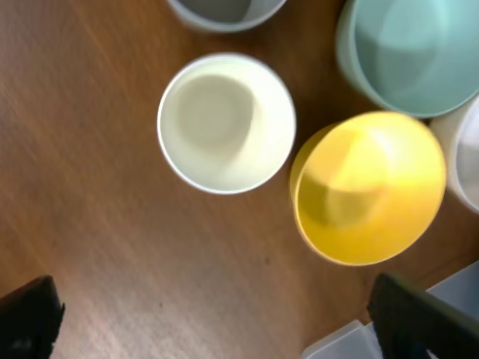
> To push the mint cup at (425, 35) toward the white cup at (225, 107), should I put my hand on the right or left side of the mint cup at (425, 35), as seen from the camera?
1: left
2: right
2
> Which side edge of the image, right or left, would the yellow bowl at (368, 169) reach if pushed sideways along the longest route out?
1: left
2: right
1
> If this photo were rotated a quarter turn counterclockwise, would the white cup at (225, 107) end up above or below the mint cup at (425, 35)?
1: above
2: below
2
